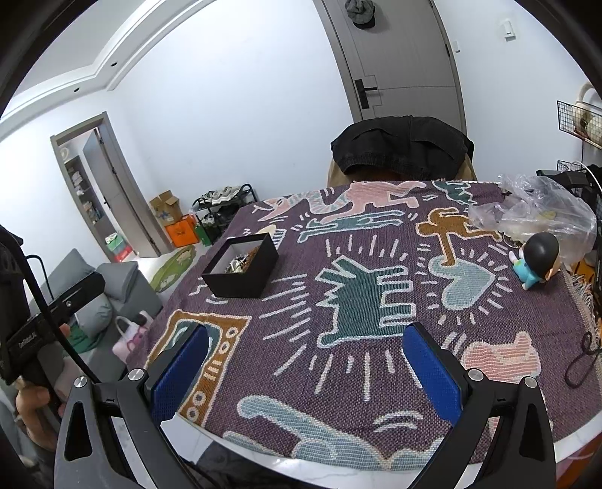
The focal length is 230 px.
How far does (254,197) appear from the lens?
2095 millimetres

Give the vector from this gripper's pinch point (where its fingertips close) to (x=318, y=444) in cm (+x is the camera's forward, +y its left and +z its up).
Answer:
(5.3, -1.3, -15.3)

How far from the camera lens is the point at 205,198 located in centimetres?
200.1

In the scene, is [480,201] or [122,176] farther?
[122,176]

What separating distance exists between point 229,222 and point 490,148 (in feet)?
7.273

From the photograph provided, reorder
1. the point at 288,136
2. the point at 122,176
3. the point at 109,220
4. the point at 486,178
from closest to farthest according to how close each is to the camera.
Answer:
the point at 486,178
the point at 288,136
the point at 122,176
the point at 109,220

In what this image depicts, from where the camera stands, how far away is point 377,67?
1.159 m

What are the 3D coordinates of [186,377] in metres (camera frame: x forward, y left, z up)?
(0.081, 0.051, -0.051)

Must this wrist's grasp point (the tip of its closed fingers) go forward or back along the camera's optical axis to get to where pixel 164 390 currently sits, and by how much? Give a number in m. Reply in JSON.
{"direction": "back", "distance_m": 0.067}

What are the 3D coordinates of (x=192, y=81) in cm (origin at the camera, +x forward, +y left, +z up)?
(142.6, 100.4, 157.8)

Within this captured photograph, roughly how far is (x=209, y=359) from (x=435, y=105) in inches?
76.02

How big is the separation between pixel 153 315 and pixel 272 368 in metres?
1.616

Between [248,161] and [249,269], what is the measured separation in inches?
71.07

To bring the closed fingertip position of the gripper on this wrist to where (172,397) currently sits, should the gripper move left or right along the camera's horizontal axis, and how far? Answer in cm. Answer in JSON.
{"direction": "left", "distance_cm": 5.2}

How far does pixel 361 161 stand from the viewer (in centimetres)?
68.8

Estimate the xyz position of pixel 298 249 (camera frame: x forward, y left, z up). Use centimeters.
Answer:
(47.3, 1.4, 1.8)

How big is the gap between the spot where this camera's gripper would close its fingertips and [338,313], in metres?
0.198

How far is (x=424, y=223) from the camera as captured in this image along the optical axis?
16.41 inches

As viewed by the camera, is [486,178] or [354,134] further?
[486,178]

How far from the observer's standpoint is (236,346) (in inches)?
12.22

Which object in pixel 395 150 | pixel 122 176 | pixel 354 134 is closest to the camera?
pixel 395 150

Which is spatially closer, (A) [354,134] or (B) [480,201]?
(B) [480,201]

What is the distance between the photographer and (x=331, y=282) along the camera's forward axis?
370mm

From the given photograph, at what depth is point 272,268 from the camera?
44.4 cm

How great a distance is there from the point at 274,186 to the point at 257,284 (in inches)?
70.04

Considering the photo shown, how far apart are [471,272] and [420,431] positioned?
0.799ft

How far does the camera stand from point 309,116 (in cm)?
154.1
